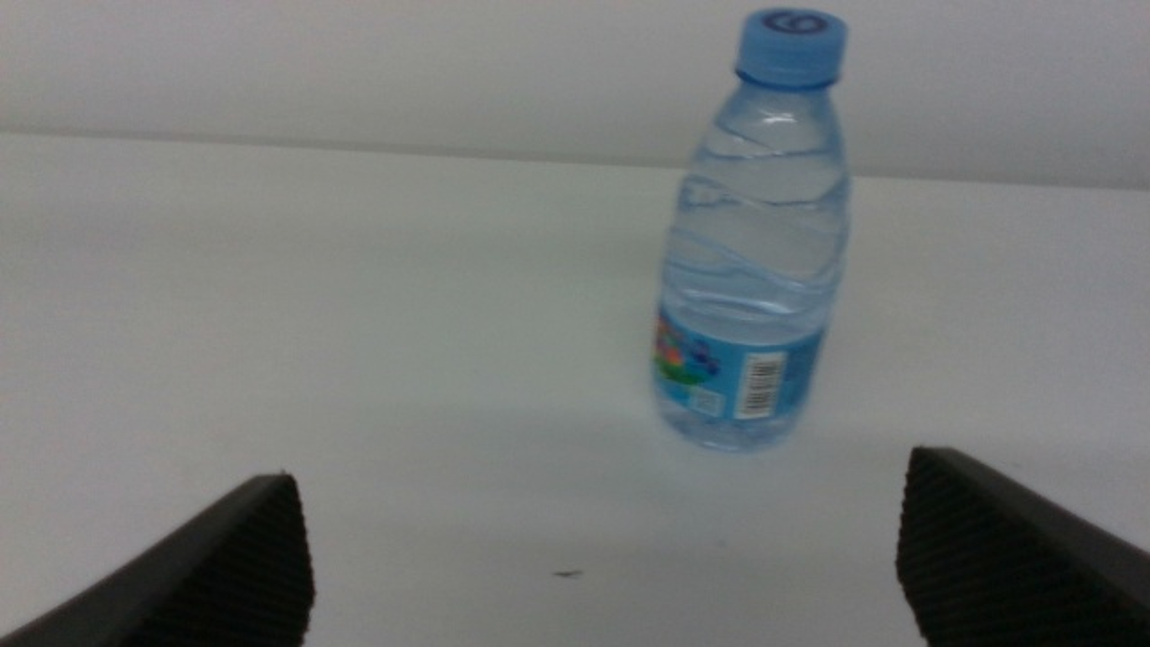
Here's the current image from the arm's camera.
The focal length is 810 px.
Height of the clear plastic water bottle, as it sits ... 17.2 centimetres
